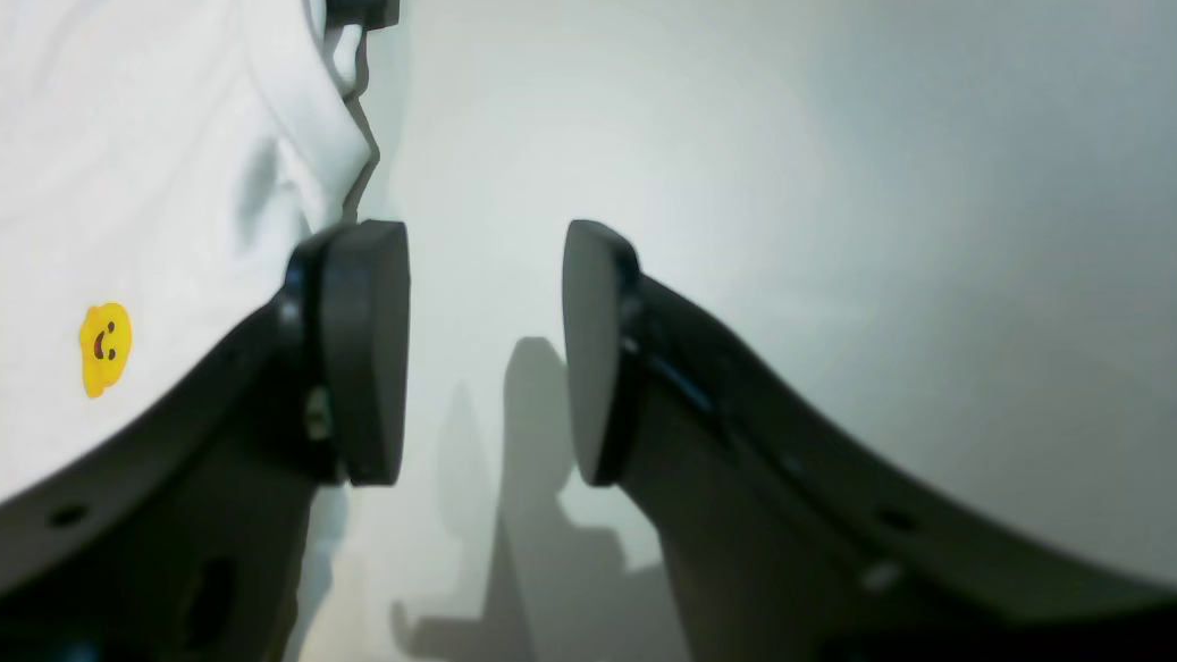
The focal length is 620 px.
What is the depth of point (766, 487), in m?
0.060
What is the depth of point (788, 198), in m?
0.174
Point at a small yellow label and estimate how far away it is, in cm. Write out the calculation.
Location: (104, 335)
Opposite edges: (105, 304), (105, 387)
Apparent size = 387 - 304 = 83 px
Real size ≈ 3.0 cm
Distance = focal length * real size / apparent size = 620 * 3.0 / 83 = 22.4 cm
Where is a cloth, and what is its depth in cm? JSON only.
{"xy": [80, 145], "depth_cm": 23.8}
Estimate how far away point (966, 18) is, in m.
0.166
